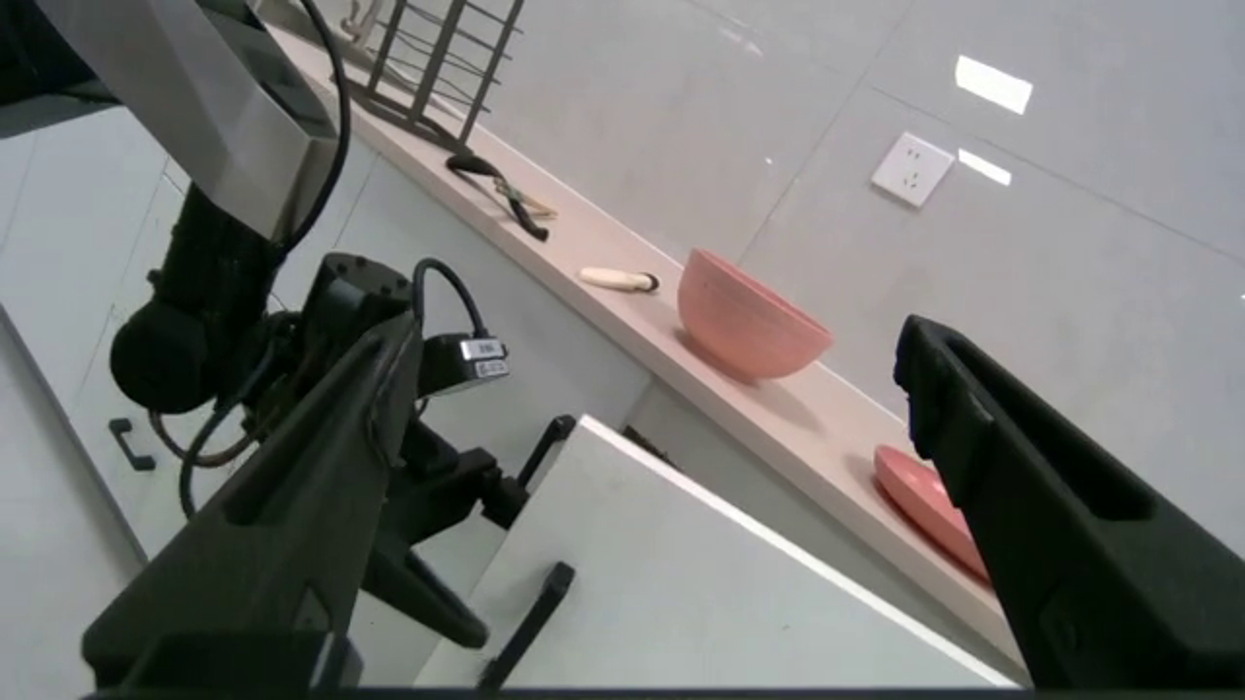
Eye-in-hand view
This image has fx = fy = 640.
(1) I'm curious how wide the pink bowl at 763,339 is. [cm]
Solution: 6.9 centimetres
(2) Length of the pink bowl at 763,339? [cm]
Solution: 12.4 centimetres
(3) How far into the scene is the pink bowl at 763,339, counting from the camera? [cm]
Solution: 48.6 centimetres
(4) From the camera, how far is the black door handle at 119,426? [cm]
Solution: 89.6 centimetres
